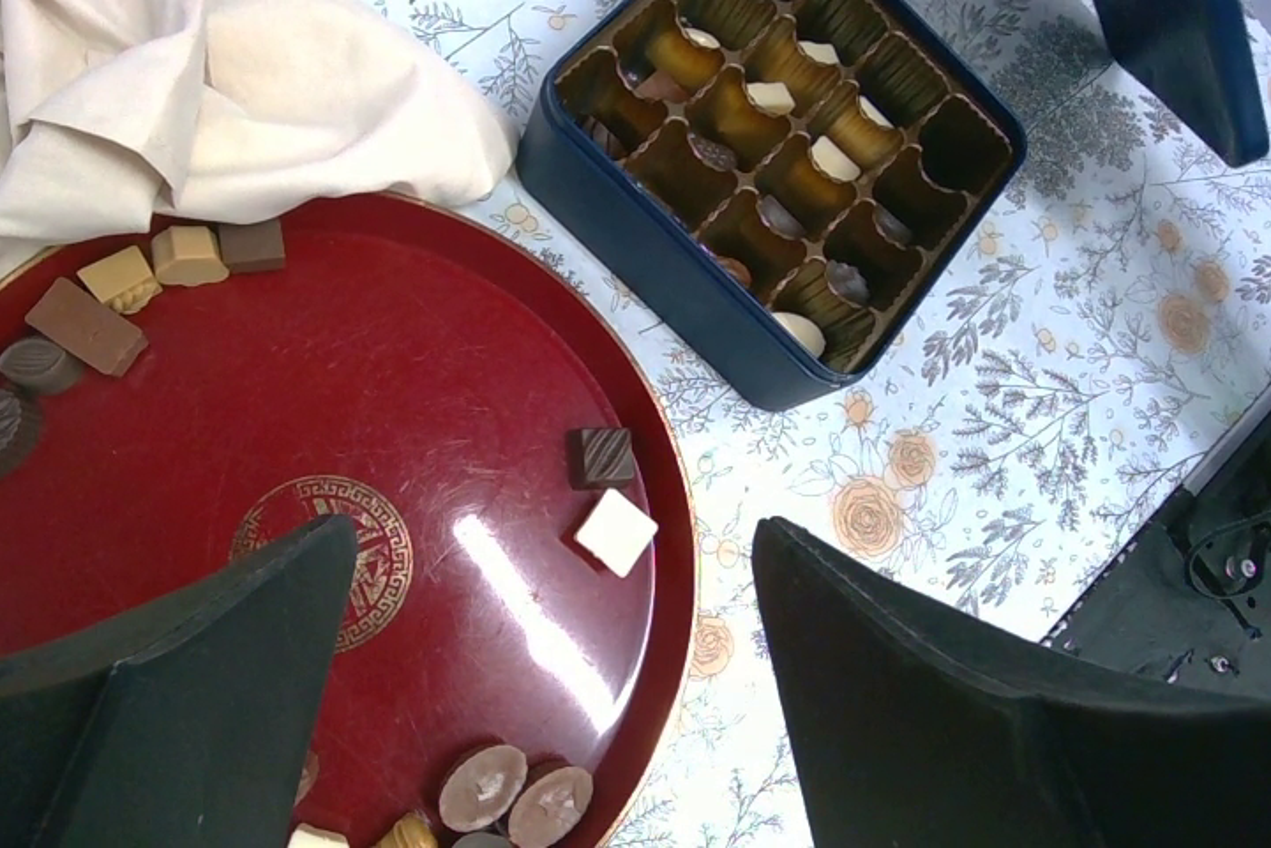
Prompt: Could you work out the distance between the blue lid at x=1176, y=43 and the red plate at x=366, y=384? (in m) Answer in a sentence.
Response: The straight-line distance between the blue lid at x=1176, y=43 and the red plate at x=366, y=384 is 0.426 m.

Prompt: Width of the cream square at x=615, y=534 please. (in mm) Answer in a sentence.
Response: The span of the cream square at x=615, y=534 from edge to edge is 27 mm.

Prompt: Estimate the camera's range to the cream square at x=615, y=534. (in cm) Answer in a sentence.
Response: The camera sees the cream square at x=615, y=534 at a depth of 31.5 cm.

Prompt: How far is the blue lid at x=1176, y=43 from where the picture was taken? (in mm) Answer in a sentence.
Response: Seen from the camera, the blue lid at x=1176, y=43 lies at a depth of 372 mm.

